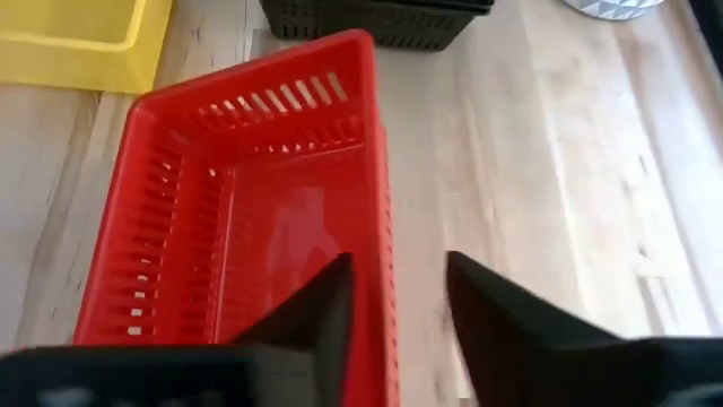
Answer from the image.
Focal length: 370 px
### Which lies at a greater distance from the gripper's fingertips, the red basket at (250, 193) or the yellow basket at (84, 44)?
The yellow basket.

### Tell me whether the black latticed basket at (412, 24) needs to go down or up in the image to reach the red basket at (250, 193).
Down.

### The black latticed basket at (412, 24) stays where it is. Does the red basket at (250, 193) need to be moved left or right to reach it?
Right.

